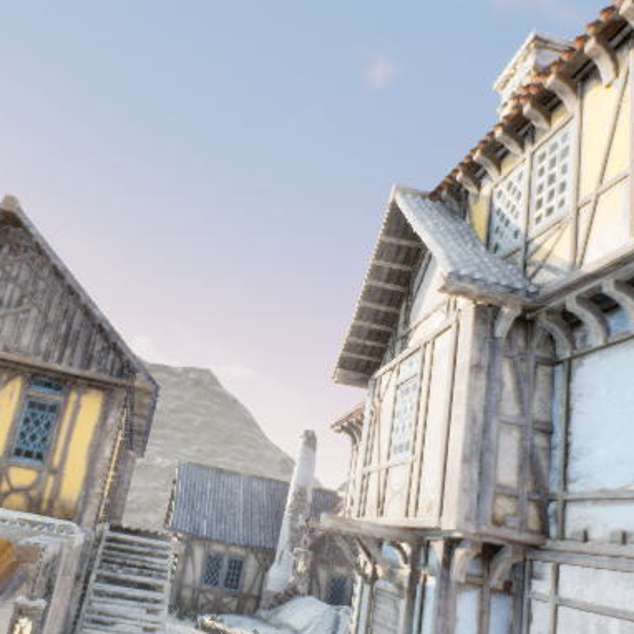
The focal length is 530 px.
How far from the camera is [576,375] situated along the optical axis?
7.09m

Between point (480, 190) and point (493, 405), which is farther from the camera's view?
point (480, 190)

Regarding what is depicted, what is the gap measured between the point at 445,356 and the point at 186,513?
16.1m

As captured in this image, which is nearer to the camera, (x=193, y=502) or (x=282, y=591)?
(x=282, y=591)

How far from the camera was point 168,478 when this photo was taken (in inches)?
2920

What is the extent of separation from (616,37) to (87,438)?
10.1m

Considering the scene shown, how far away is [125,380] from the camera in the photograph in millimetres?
10250

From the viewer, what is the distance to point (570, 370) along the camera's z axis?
7.22m

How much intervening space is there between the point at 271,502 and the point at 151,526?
1547 inches

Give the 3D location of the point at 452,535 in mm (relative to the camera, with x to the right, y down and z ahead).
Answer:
(1674, 2754, 6584)

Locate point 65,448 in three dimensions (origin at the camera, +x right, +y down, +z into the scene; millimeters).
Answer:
(-4959, 2589, 9644)

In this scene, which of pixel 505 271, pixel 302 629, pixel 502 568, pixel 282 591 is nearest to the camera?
pixel 502 568

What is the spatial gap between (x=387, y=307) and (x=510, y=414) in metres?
4.36

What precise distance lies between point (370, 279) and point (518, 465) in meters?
5.03

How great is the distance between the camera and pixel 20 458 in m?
9.33

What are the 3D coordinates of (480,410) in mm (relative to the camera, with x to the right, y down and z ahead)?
(2052, 1249, 7043)

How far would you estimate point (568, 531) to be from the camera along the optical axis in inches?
250

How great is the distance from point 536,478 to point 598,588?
1408 mm

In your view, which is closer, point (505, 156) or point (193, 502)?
point (505, 156)

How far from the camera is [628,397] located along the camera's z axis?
628cm

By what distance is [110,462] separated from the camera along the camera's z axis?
10151mm

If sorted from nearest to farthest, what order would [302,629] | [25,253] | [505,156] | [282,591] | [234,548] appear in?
[505,156]
[25,253]
[302,629]
[282,591]
[234,548]

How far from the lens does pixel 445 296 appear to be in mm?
9051
